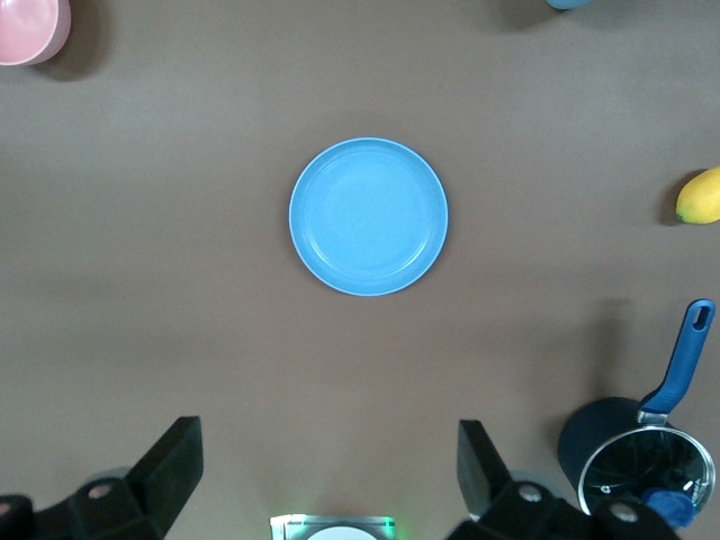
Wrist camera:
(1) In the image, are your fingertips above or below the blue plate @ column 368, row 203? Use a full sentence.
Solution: In the image, the fingertips are below the blue plate @ column 368, row 203.
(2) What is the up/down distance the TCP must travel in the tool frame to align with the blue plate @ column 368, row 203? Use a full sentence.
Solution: In the tool frame, the blue plate @ column 368, row 203's up/down displacement from the approach line is 0.101 metres up.
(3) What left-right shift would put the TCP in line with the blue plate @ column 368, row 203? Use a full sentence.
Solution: To be in line with the blue plate @ column 368, row 203, the fingertips should slide 0.022 metres right.
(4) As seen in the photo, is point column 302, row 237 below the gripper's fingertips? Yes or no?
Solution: No.
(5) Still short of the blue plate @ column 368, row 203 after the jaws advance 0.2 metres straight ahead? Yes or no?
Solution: yes
